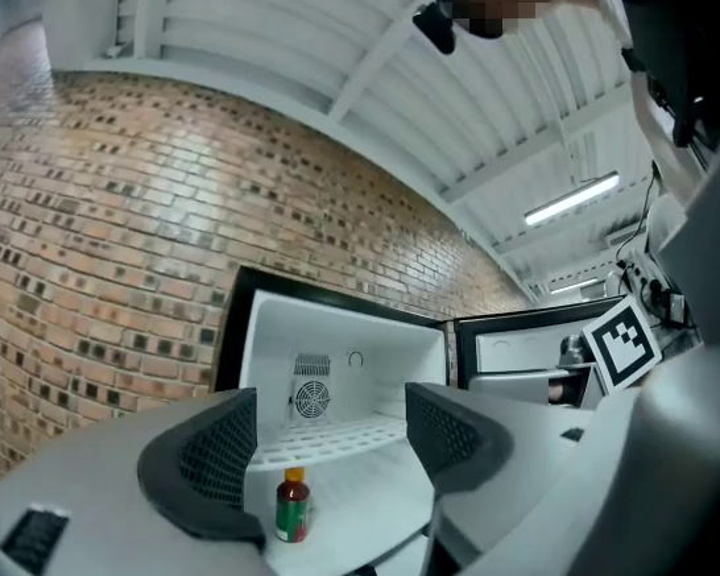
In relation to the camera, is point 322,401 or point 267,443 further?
point 322,401

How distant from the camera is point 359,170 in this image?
48.39 inches

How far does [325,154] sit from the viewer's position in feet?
3.491

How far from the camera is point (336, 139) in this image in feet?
3.921

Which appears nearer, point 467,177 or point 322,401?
point 322,401

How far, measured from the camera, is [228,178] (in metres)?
0.659

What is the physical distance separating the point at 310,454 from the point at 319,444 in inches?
1.56

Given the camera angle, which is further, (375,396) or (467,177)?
(467,177)

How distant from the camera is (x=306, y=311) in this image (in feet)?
0.779

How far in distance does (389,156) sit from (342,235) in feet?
4.015

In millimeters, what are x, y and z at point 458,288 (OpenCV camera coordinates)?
(838, -1, 1641)

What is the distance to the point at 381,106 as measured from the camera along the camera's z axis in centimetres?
130.9

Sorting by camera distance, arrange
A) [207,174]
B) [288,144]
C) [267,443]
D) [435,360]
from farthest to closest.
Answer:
[288,144]
[207,174]
[435,360]
[267,443]

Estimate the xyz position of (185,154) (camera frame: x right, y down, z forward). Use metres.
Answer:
(-0.708, -0.569, 0.549)

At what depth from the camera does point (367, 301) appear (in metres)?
0.288

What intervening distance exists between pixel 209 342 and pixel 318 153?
1.133 metres

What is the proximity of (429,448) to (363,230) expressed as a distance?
107.7 centimetres

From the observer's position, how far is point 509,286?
9.742ft

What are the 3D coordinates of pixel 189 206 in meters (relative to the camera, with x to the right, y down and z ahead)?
(-0.608, -0.303, 0.537)

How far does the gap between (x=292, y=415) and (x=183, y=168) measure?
954 mm

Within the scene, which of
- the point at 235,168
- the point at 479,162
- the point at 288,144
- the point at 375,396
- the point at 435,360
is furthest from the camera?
the point at 479,162

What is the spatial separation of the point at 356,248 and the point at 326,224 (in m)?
0.194

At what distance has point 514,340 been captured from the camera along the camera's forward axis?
34.2 centimetres
